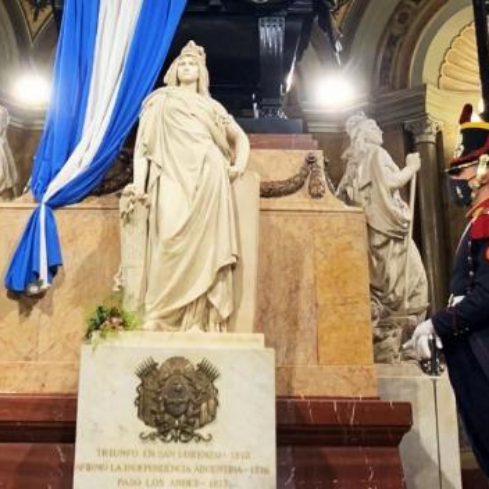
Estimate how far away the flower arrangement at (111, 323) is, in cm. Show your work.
Endpoints: (84, 338), (138, 318)
True span ≈ 30.7 cm
Span in pixels = √((138 - 84)² + (338 - 318)²) = 58 px
Focal length ≈ 900 px
Distance = focal length · true span / span in pixels = 900 · 30.7 / 58 = 476.4 cm
